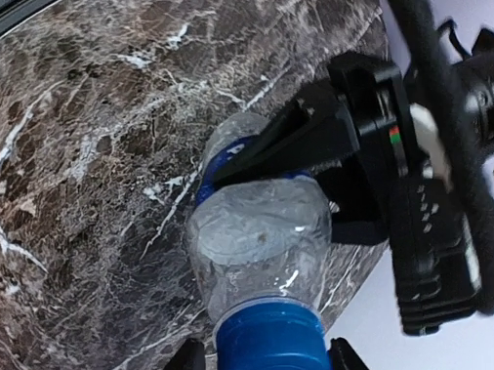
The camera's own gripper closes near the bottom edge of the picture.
Figure out the three-component gripper-frame offset to the bottle at (260, 232). Give it in inches. Reply in plain English.
0.1 in left, 0.8 in up and 1.5 in forward in the hand's frame.
How far would the fingers have to move in a straight line to touch the blue cap, in inches? Tell me briefly.
I'd put it at 0.9 in.
